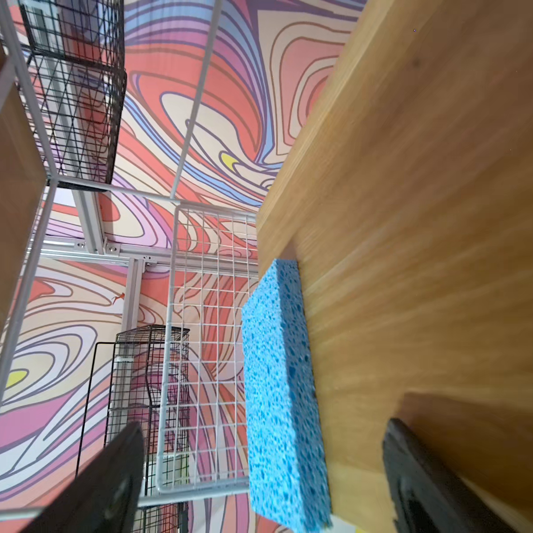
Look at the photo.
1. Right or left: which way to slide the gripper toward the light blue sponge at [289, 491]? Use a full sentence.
With respect to the fingers, the light blue sponge at [289, 491] is located on the right.
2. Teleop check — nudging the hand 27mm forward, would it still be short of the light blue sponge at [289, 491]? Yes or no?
no
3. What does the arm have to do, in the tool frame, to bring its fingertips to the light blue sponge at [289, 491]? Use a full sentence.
The TCP reaches the light blue sponge at [289, 491] after a tool-frame translation of 15mm to the right, 55mm down and 14mm forward.
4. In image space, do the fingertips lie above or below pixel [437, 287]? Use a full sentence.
The fingertips appear below pixel [437, 287] in the picture.
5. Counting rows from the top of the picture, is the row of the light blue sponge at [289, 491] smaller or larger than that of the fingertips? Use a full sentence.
The row number is larger for the light blue sponge at [289, 491].
